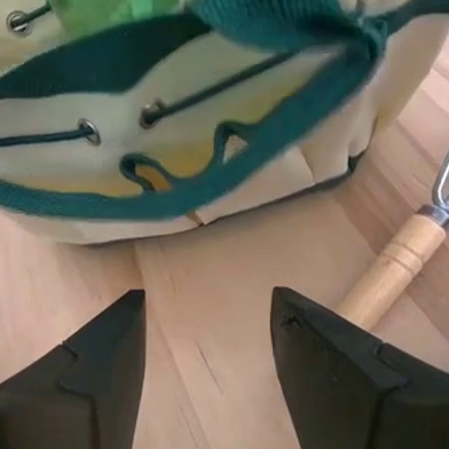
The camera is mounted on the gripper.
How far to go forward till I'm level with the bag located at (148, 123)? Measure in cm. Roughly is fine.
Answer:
6
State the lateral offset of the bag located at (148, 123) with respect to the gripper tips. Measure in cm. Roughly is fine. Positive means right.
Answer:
-2
